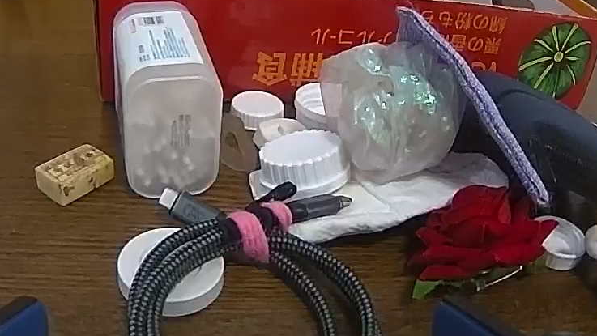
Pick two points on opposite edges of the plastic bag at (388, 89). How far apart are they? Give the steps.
Actual size ~ 5.9 cm
Edge pixels: (372, 43), (417, 172)
Apparent size = sqrt((417 - 372)**2 + (172 - 43)**2) = 137 px
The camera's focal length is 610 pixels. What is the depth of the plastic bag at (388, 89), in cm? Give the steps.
Distance = focal length * actual size / apparent size = 610 * 5.9 / 137 = 26.3 cm
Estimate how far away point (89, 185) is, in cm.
27.1
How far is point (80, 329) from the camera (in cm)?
20.8
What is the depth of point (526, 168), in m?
0.217
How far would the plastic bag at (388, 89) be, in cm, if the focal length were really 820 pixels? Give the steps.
Distance = focal length * actual size / apparent size = 820 * 5.9 / 137 = 35.3 cm
